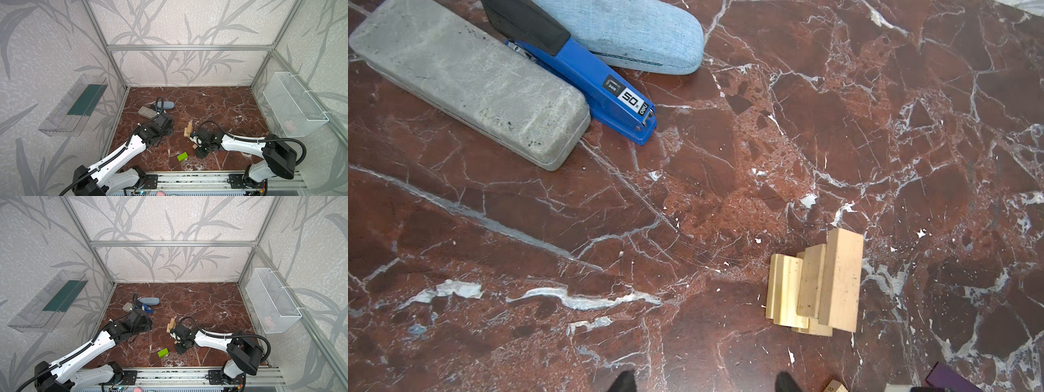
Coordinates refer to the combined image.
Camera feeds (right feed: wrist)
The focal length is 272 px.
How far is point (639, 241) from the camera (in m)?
0.259
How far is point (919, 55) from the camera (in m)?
0.396
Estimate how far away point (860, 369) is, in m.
0.289
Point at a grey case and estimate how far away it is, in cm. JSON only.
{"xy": [465, 76], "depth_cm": 21.7}
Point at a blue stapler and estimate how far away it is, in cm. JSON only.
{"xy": [595, 84], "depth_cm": 23.2}
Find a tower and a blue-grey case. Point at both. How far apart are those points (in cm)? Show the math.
Tower: at (816, 282), depth ≈ 23.2 cm
Blue-grey case: at (625, 32), depth ≈ 25.3 cm
Difference across the image ≈ 27.4 cm
Depth difference = 25.3 - 23.2 = 2.1 cm
Straight-line distance = sqrt(difference across the image^2 + depth difference^2) = sqrt(27.4^2 + 2.1^2) = 27.5 cm
